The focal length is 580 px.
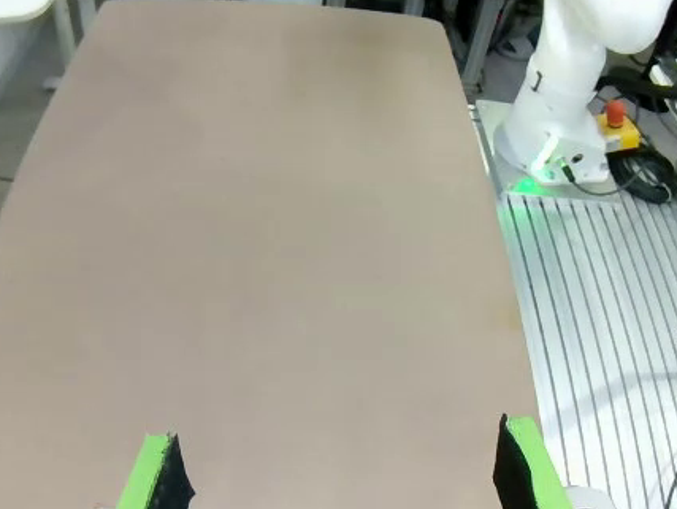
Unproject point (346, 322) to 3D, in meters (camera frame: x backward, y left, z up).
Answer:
(-0.580, -0.008, -0.069)

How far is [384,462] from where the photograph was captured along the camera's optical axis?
0.50 m

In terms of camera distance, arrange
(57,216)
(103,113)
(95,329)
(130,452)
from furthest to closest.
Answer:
(103,113)
(57,216)
(95,329)
(130,452)

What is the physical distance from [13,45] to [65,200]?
207.6 cm

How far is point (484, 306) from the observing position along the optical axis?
0.61 meters

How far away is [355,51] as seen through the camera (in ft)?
2.89

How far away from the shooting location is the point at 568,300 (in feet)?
2.68

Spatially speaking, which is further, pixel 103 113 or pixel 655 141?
pixel 655 141

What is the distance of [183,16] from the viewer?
896mm

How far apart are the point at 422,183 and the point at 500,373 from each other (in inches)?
10.37

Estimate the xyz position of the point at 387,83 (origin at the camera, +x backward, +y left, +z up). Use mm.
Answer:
(-838, -77, 256)

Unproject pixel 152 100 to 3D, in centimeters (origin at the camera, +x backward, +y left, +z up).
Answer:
(-75.0, 25.4, 21.5)

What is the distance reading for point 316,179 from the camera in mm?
695

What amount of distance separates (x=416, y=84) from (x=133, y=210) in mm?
463

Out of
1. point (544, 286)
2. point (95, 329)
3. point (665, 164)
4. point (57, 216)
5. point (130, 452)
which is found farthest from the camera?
point (665, 164)

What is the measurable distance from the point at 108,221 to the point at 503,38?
2.36m

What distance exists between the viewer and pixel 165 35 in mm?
855

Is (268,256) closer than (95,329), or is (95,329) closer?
(95,329)

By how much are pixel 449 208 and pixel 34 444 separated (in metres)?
0.53

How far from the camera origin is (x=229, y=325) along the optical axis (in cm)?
55.9

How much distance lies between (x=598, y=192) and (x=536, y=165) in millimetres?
141

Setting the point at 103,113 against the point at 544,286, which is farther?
the point at 544,286

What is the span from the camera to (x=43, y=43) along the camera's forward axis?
230.2 cm
